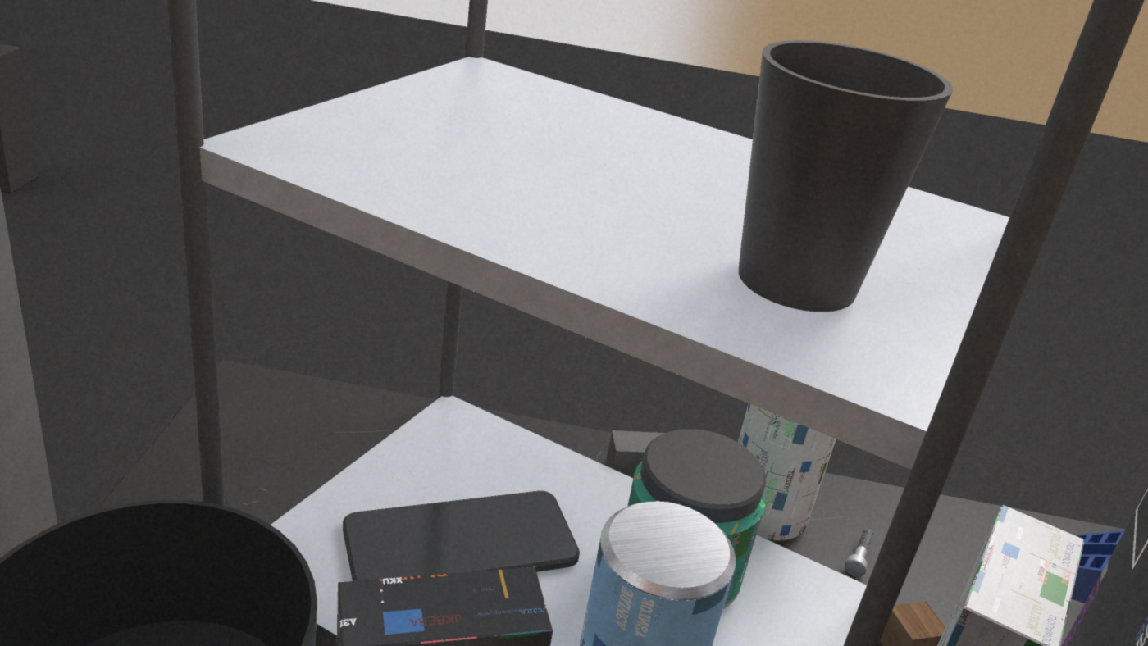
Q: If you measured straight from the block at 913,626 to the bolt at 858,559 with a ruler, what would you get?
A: About 7.6 cm
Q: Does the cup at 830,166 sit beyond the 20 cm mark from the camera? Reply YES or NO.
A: YES
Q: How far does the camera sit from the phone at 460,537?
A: About 66.5 cm
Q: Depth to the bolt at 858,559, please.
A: About 71.5 cm
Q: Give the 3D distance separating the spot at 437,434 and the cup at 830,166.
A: About 46.2 cm
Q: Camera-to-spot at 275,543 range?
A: About 55.3 cm
